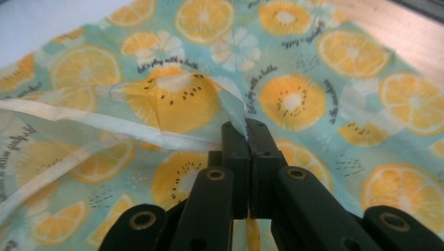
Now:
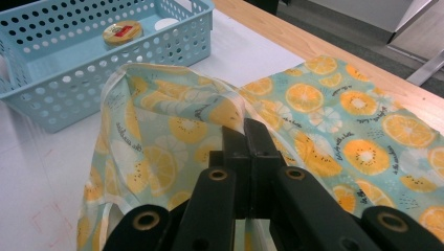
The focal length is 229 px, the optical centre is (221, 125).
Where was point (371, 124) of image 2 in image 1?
[302, 49]
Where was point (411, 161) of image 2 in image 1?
[355, 100]
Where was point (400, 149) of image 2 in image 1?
[341, 82]
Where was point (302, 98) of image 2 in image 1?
[201, 19]
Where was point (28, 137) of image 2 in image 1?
out of view
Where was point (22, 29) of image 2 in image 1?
out of view
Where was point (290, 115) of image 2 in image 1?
[182, 51]
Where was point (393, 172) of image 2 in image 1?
[329, 121]
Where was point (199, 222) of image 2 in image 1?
on the gripper
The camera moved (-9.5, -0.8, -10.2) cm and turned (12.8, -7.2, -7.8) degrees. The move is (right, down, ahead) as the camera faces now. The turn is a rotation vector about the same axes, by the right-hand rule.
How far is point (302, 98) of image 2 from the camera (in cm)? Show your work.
Same point in image 1: (201, 19)
Lens distortion: small
Without the rotation = (201, 19) rotated by (-12.8, 7.2, 7.8) degrees = (240, 76)
Disparity in x = 240 − 302 = -62 px
Pixels from centre = 240 − 221 = 19 px
Depth = (focal length × move right − pixels from centre × move ahead) / disparity = (229 × (-9.5) − 19 × (-10.2)) / (-62) = (-2175.5 − (-193.8)) / (-62) = -1981.7 / (-62) = 32.0 cm
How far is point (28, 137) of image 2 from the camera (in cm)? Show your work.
Same point in image 1: out of view, so can't triangulate
Depth ≈ 30.6 cm
